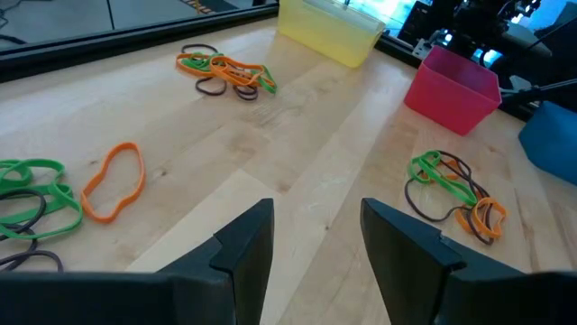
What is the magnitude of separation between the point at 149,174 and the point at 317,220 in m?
0.14

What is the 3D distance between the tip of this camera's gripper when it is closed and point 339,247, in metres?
0.13

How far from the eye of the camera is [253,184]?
0.25 meters

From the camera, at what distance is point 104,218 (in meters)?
0.19

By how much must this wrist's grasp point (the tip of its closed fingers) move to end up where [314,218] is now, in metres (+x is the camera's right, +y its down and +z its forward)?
(0.009, 0.025, 0.135)

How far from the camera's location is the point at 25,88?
25.2 centimetres

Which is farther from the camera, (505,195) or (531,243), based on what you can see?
(505,195)

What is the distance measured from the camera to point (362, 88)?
47.1 centimetres

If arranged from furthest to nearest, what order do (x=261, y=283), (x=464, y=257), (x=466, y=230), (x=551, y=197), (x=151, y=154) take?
(x=551, y=197) > (x=466, y=230) > (x=151, y=154) > (x=261, y=283) > (x=464, y=257)

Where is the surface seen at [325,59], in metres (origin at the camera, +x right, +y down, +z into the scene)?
(0.060, -0.188, 0.515)

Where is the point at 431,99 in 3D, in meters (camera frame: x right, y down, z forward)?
(0.216, -0.101, 0.448)

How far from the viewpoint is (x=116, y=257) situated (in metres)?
0.18

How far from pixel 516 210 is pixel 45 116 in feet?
1.61

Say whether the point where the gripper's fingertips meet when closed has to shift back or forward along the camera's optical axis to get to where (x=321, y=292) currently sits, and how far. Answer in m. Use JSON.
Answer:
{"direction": "forward", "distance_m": 0.089}

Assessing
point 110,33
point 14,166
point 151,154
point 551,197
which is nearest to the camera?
point 14,166

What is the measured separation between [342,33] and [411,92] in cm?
15.8

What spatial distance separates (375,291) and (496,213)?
207 mm

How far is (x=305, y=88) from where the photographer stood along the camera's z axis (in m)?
0.41

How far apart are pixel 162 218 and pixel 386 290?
167mm

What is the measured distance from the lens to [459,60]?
0.55 m

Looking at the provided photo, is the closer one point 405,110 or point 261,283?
point 261,283

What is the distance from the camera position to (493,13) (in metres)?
0.52

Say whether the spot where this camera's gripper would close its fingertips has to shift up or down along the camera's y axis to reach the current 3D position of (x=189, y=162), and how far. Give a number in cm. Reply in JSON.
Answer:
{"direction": "up", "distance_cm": 2.2}

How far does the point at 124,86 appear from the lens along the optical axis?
0.30m

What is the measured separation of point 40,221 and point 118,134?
9.2 cm

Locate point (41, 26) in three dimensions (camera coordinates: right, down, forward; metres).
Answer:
(-0.316, -0.176, 0.366)
